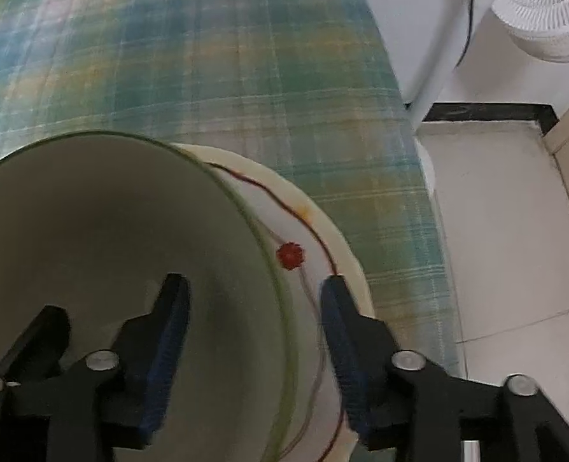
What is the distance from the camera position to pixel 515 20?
42.8 cm

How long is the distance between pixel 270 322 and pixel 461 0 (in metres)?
0.815

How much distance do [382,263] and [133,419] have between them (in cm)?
17.8

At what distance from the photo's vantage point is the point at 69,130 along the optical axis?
247 mm

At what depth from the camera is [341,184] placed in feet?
0.776

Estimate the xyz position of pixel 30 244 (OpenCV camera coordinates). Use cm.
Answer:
(-8.6, 0.7, 11.4)

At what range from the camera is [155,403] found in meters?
0.072

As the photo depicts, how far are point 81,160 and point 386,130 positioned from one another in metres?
0.199

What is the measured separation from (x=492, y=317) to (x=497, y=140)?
1.779 ft

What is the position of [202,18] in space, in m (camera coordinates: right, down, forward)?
(-0.065, -0.173, 0.281)

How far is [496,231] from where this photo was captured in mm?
992

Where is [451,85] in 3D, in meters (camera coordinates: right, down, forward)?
(0.457, -0.376, 0.935)

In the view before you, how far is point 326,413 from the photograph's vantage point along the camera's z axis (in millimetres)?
146

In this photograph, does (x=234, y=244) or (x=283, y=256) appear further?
(x=283, y=256)

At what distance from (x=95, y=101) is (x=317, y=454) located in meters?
0.266

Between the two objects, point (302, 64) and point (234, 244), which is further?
point (302, 64)

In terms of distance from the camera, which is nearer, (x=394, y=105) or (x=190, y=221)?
(x=190, y=221)

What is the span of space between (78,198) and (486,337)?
3.388 ft

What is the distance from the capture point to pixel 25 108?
0.253 meters

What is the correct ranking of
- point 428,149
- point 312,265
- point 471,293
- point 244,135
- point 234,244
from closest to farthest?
point 234,244 → point 312,265 → point 244,135 → point 471,293 → point 428,149

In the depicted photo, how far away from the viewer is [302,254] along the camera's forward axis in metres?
0.168

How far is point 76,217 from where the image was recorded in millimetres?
115

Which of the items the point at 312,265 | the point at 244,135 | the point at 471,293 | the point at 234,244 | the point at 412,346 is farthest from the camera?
the point at 471,293
